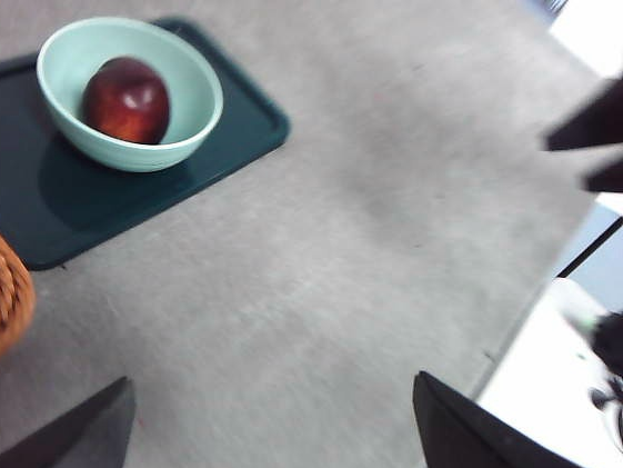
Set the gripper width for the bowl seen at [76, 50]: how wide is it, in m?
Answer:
It measures about 0.123m.
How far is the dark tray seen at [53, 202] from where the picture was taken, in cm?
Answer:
34.0cm from the camera.
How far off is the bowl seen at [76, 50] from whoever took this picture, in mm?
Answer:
Estimated at 364mm.
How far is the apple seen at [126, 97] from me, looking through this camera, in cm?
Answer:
Depth: 33.6cm.
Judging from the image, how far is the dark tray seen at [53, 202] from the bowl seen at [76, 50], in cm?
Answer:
About 11.5cm, straight-line.
